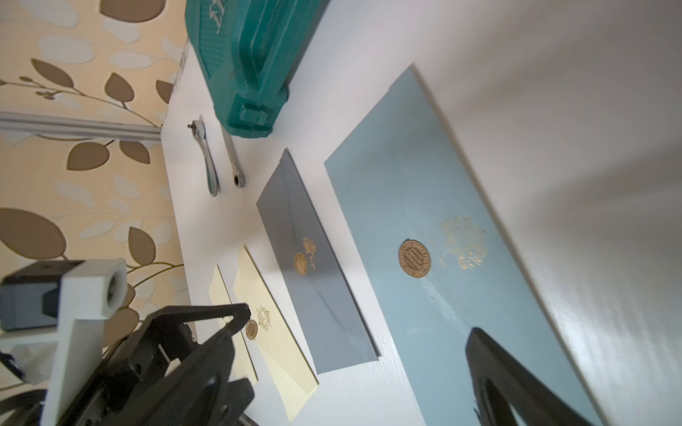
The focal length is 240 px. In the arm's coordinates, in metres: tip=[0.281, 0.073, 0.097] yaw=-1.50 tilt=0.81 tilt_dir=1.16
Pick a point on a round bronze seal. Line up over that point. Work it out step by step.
Round bronze seal: at (413, 253)
Going straight down, the gripper lands at: (440, 276)
Offset right in the picture ≈ -0.020 m
Offset up in the picture ≈ 0.011 m
Picture right, in the arm's axes = (cos(yaw), sin(yaw)) = (cos(-1.50), sin(-1.50)) = (0.071, -0.997)
Picture up, in the arm's axes = (-sin(yaw), cos(yaw)) = (0.997, 0.071)
Move = offset right × picture right + offset up × picture up = -0.020 × (0.071, -0.997) + 0.011 × (0.997, 0.071) = (0.010, 0.021) m
New position = tip + move = (0.281, 0.073) + (0.010, 0.021) = (0.291, 0.094) m
Distance to move = √(0.010² + 0.021²) = 0.023 m
Already lined up (within 0.02 m)? 0.023 ≥ 0.02, so no
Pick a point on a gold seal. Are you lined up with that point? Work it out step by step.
Gold seal: at (299, 259)
Going straight down, the gripper lands at: (440, 276)
Offset right in the picture ≈ -0.165 m
Offset up in the picture ≈ -0.027 m (as if seen from straight overhead; perspective puts the point's pixel above the landing spot)
Picture right, in the arm's axes = (cos(yaw), sin(yaw)) = (cos(-1.50), sin(-1.50)) = (0.071, -0.997)
Picture up, in the arm's axes = (-sin(yaw), cos(yaw)) = (0.997, 0.071)
Move = offset right × picture right + offset up × picture up = -0.165 × (0.071, -0.997) + (-0.027) × (0.997, 0.071) = (-0.039, 0.163) m
New position = tip + move = (0.281, 0.073) + (-0.039, 0.163) = (0.242, 0.236) m
Distance to move = √((-0.039)² + 0.163²) = 0.168 m
Lined up (within 0.02 m)? 0.168 ≥ 0.02, so no
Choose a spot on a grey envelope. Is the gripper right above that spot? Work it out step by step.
Grey envelope: at (337, 338)
Going straight down, the gripper lands at: (440, 276)
Offset right in the picture ≈ -0.103 m
Offset up in the picture ≈ -0.091 m
Picture right, in the arm's axes = (cos(yaw), sin(yaw)) = (cos(-1.50), sin(-1.50)) = (0.071, -0.997)
Picture up, in the arm's axes = (-sin(yaw), cos(yaw)) = (0.997, 0.071)
Move = offset right × picture right + offset up × picture up = -0.103 × (0.071, -0.997) + (-0.091) × (0.997, 0.071) = (-0.098, 0.096) m
New position = tip + move = (0.281, 0.073) + (-0.098, 0.096) = (0.183, 0.169) m
Distance to move = √((-0.098)² + 0.096²) = 0.137 m
Lined up (within 0.02 m)? 0.137 ≥ 0.02, so no
